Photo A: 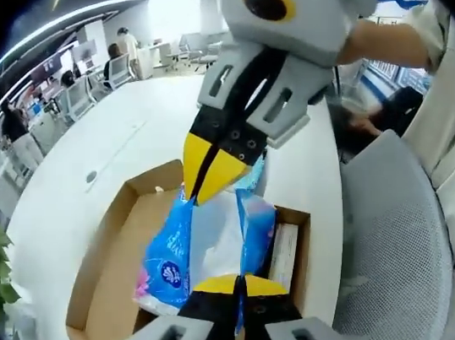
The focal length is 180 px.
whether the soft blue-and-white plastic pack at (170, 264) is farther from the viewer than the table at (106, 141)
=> Nope
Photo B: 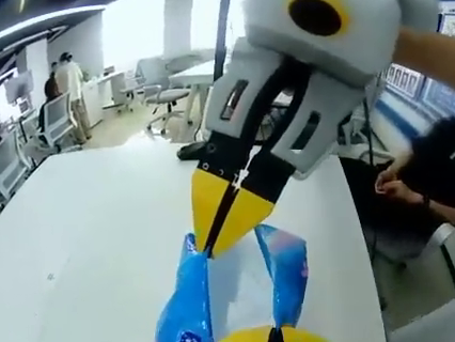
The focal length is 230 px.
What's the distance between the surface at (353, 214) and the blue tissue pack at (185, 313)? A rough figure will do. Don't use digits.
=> Forty centimetres
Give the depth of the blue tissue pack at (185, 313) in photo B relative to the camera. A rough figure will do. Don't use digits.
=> Eleven centimetres
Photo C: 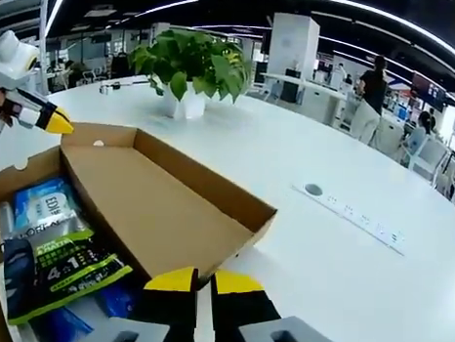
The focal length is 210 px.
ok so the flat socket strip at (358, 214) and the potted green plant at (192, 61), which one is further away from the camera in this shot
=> The potted green plant
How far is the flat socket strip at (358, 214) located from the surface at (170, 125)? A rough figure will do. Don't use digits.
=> Fifty-four centimetres
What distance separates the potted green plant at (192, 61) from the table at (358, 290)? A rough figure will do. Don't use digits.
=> Sixty-one centimetres
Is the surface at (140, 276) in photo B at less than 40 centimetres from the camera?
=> Yep
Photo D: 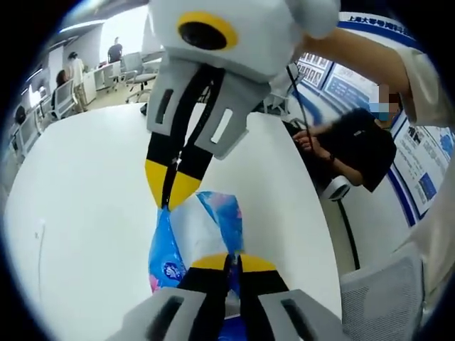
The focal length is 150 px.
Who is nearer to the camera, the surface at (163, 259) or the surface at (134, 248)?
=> The surface at (163, 259)
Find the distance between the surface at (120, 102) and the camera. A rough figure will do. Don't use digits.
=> One hundred seventy-four centimetres
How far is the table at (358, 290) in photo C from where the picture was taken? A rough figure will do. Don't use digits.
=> Twenty-one centimetres
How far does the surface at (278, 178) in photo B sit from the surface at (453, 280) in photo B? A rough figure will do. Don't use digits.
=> One hundred seventy-nine centimetres
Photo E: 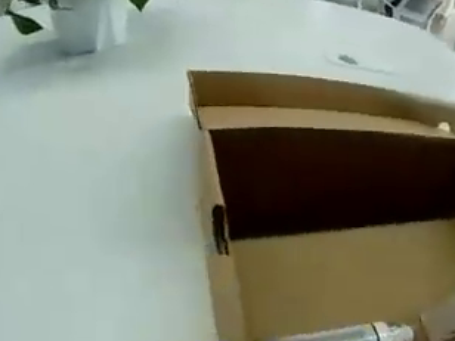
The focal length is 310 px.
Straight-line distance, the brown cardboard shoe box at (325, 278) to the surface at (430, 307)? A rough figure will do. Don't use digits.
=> Ten centimetres
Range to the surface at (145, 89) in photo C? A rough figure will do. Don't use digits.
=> One hundred two centimetres
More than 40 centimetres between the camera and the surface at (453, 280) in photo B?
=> Yep
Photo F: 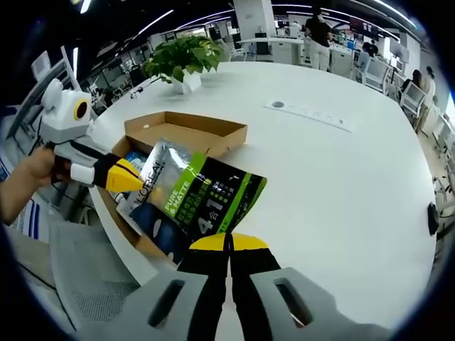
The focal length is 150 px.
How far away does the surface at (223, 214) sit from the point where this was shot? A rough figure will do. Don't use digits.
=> Thirteen centimetres
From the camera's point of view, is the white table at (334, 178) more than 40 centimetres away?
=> Nope
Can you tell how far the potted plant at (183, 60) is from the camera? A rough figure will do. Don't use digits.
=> Forty-nine centimetres
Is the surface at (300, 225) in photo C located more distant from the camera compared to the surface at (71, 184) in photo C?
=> Yep
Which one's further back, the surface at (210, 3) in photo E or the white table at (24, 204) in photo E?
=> The surface at (210, 3) in photo E
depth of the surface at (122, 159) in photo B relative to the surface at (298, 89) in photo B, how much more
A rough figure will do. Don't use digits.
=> Fifty-two centimetres
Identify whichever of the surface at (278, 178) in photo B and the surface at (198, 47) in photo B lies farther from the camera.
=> The surface at (198, 47) in photo B
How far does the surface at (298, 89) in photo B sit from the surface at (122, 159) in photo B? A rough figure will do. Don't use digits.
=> Sixty-four centimetres
